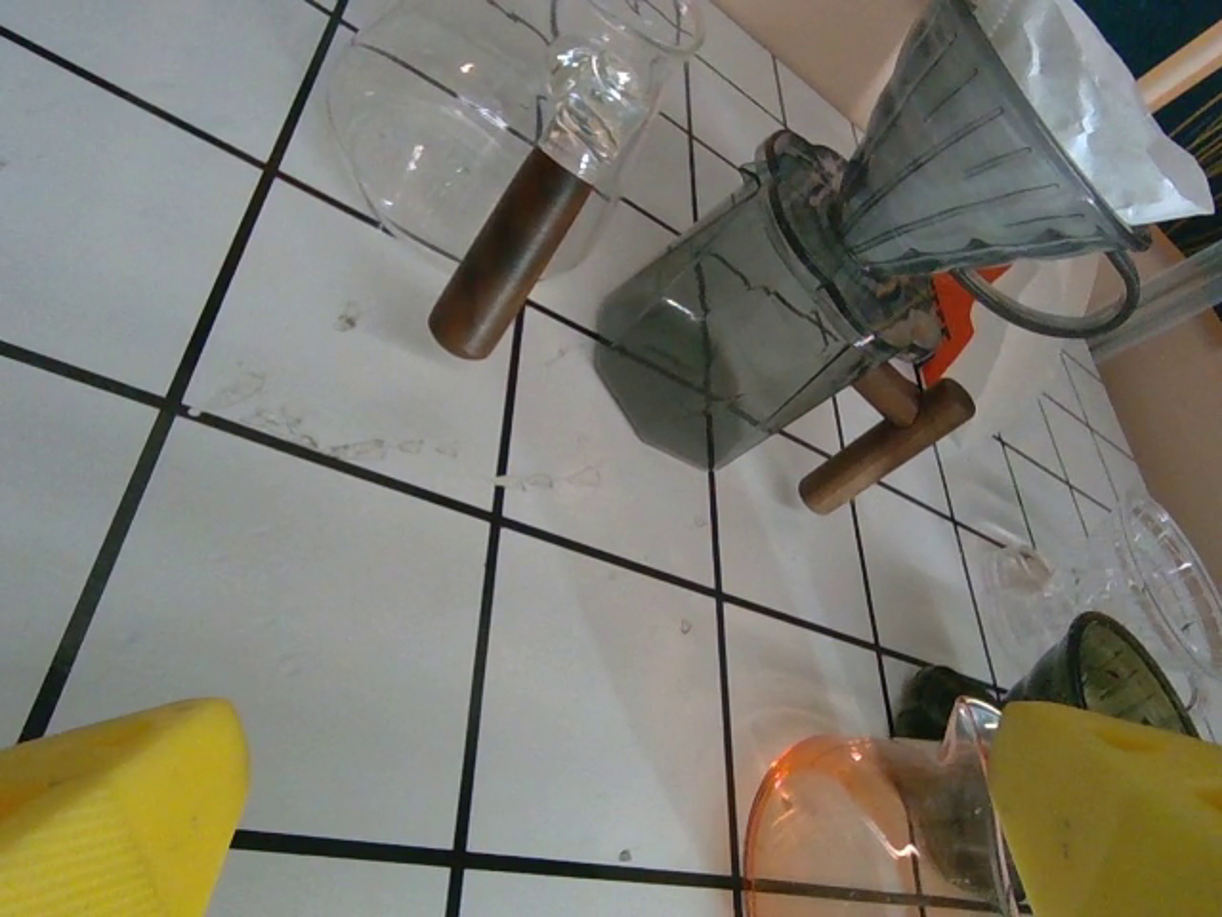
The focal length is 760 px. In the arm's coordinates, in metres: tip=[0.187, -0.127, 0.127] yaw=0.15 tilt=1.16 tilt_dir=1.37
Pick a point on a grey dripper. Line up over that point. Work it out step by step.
Grey dripper: pixel (974, 191)
Going straight down, the gripper lands at: (296, 833)
Error right in the picture ≈ 0.104 m
Error up in the picture ≈ 0.155 m
Picture right, in the arm's axes = (cos(yaw), sin(yaw)) = (cos(0.15), sin(0.15)) = (0.989, 0.149)
Picture up, in the arm's axes = (-sin(yaw), cos(yaw)) = (-0.149, 0.989)
Move = error right × picture right + error up × picture up = 0.104 × (0.989, 0.149) + 0.155 × (-0.149, 0.989) = (0.080, 0.169) m
New position = tip + move = (0.187, -0.127) + (0.080, 0.169) = (0.267, 0.042) m
Length of the move = √(0.080² + 0.169²) = 0.187 m
Lined up before the move (within 0.02 m)? 0.187 ≥ 0.02, so no
